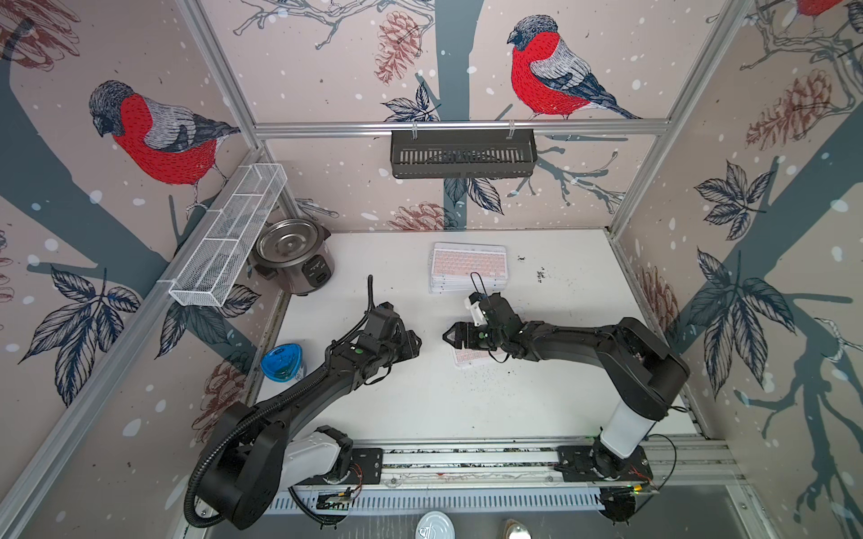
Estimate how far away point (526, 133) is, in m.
0.938
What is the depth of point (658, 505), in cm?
69.9
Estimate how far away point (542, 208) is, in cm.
121.1
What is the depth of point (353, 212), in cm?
121.1
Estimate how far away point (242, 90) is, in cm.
87.3
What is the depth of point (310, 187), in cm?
112.5
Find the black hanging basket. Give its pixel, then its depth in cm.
(415, 154), 95.7 cm
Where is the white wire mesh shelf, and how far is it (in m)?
(221, 245), 0.773 m
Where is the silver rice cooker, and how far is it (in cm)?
(294, 252), 100.6 cm
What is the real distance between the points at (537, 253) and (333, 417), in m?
0.822
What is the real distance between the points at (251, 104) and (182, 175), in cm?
31.2
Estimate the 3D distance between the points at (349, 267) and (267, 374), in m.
0.429
